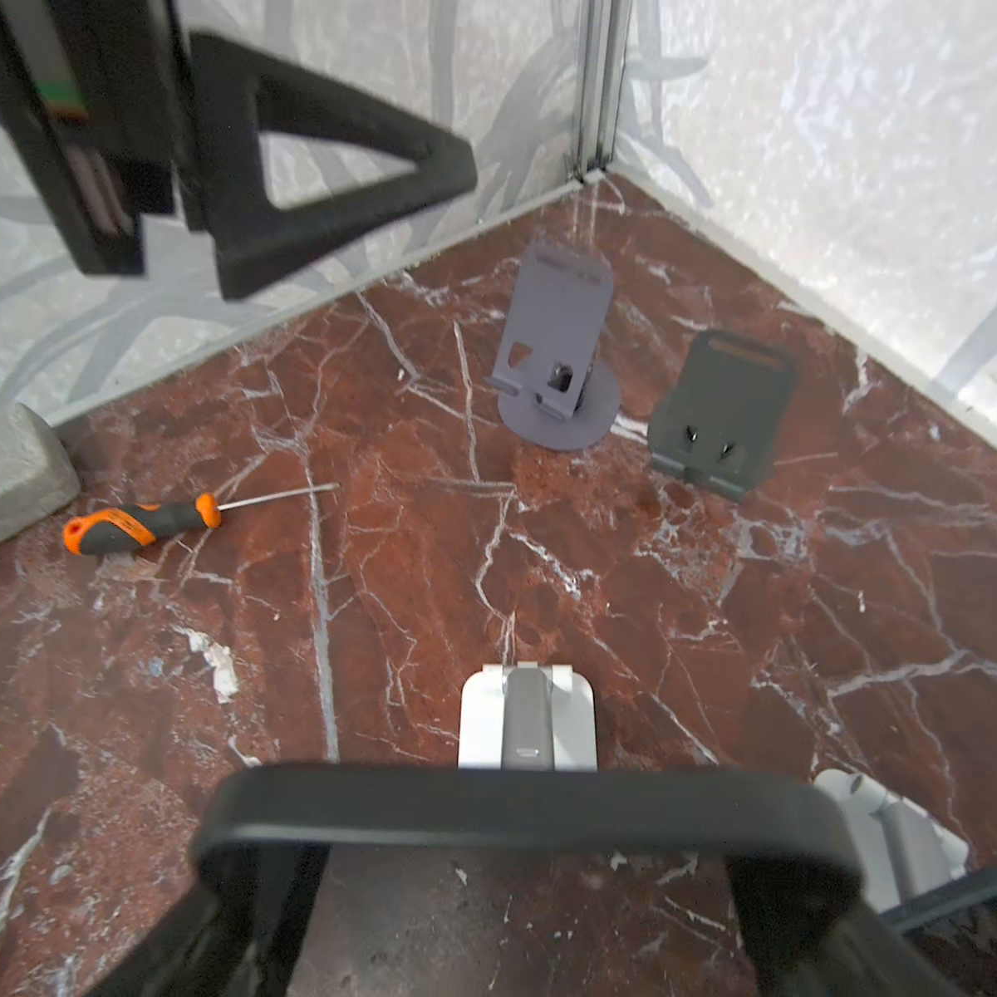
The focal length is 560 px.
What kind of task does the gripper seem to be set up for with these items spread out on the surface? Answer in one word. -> Grasping
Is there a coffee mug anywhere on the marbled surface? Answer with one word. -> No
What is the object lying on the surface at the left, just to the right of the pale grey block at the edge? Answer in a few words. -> An orange and black screwdriver
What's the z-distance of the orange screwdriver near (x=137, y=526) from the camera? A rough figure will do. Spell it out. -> Thirteen inches.
